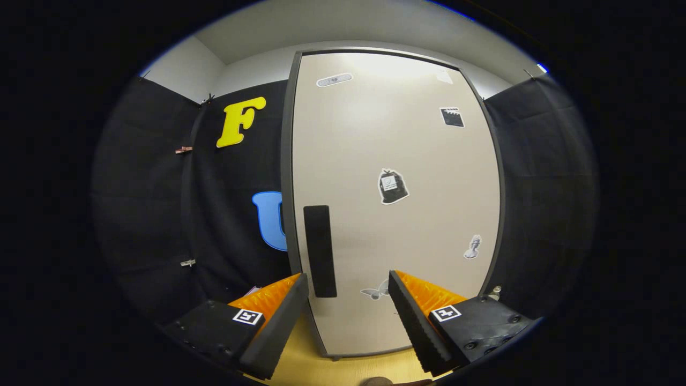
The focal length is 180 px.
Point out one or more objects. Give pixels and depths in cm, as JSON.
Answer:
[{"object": "shoe cabinet door", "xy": [394, 198], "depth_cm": 23.3}, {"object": "dark handle", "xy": [320, 251], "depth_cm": 23.3}]

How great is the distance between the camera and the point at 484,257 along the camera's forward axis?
238mm

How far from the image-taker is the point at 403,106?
23.1 centimetres

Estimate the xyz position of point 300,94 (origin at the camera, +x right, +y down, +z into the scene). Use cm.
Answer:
(-7.7, -19.7, 23.0)

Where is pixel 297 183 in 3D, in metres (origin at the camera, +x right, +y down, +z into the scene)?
(-0.068, -0.026, 0.231)

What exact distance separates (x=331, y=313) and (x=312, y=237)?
0.162 m

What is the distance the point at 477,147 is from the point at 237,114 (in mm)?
1102

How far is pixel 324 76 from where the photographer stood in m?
0.230

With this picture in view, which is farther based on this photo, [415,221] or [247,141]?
[247,141]

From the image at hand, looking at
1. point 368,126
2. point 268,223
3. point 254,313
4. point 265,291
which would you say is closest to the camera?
point 254,313

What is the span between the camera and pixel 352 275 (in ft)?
0.770

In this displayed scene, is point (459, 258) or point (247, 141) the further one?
point (247, 141)

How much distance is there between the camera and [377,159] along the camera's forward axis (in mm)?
232

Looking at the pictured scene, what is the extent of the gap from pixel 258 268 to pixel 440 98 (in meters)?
0.954

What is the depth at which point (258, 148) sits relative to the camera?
753 millimetres

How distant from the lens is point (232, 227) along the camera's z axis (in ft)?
2.310

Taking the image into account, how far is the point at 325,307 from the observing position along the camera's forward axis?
23.6cm

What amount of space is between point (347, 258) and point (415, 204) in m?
0.129
